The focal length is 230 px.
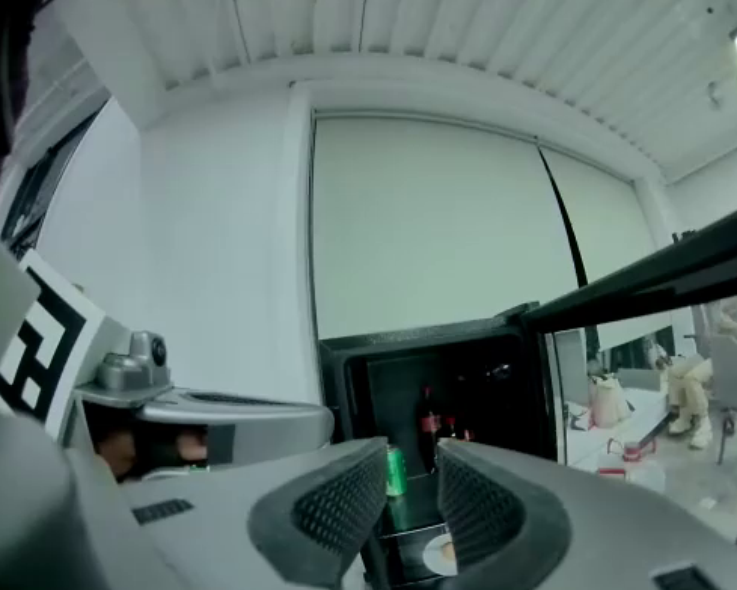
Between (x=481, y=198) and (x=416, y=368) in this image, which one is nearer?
(x=416, y=368)

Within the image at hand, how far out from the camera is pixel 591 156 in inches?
59.01

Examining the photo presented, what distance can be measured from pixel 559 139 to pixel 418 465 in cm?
266.1

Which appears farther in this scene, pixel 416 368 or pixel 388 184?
pixel 388 184

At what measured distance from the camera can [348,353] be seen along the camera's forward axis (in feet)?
1.16

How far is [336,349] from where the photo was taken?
1.171 ft

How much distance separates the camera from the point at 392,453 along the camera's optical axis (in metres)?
0.46

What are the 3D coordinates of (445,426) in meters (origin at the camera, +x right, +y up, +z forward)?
(0.197, -0.351, 0.523)

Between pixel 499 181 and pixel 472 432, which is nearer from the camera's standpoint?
pixel 472 432

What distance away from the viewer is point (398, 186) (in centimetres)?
125.9

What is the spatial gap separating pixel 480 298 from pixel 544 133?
5.686 feet

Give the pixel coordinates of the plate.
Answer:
(436, 548)

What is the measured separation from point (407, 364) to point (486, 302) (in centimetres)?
73.8

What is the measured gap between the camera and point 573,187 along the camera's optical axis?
1416 mm

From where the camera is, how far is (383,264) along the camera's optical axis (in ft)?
3.71

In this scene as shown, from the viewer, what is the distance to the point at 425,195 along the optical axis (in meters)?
1.26

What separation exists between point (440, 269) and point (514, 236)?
1.981ft

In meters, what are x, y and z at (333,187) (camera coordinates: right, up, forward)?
(-0.200, 0.586, 1.228)
